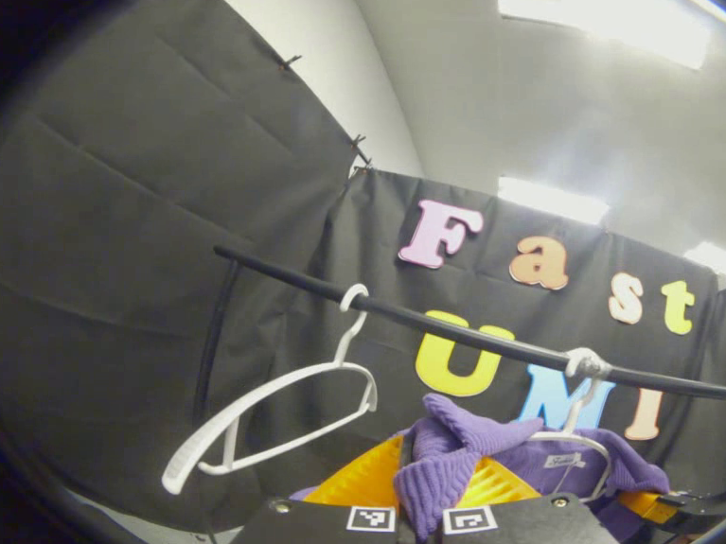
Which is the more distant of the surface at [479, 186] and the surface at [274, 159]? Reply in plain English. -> Probably the surface at [479, 186].
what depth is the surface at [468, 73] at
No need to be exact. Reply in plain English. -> I'd estimate 72 inches.
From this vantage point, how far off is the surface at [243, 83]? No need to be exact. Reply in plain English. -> Approximately 32 inches.
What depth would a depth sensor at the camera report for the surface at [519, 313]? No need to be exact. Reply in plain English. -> Maybe 40 inches.
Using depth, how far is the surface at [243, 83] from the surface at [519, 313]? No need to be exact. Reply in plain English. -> ~55 inches
